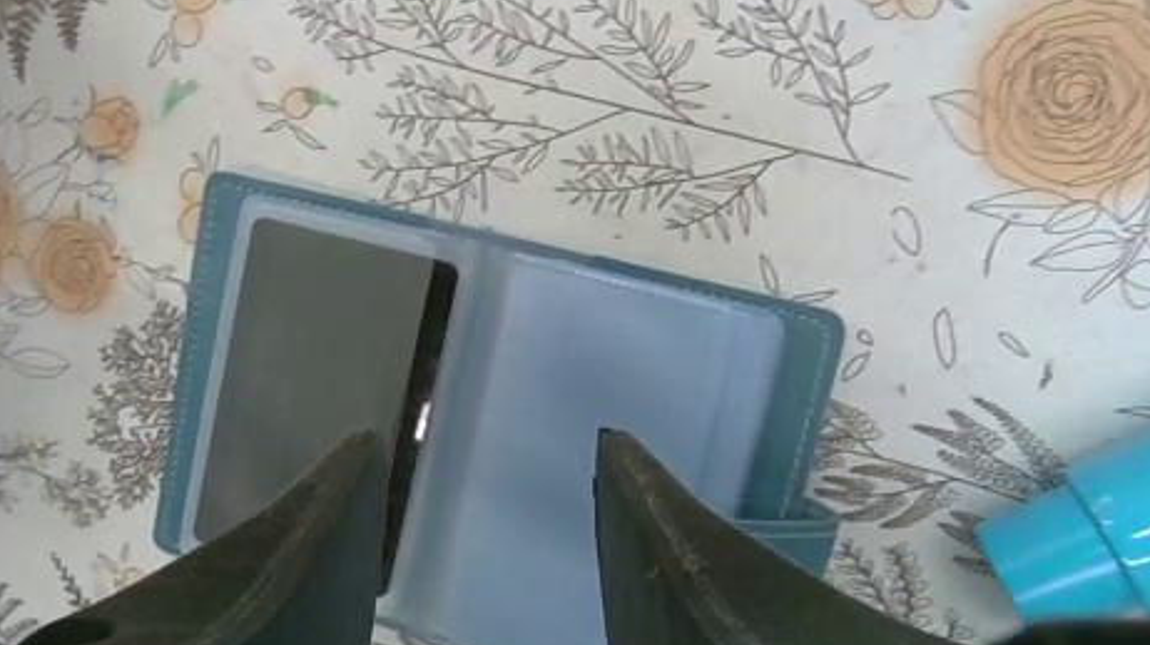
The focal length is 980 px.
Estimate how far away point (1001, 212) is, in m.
0.21
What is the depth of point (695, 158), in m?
0.22
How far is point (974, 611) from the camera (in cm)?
21.2
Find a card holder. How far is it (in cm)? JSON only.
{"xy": [486, 349], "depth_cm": 22.8}
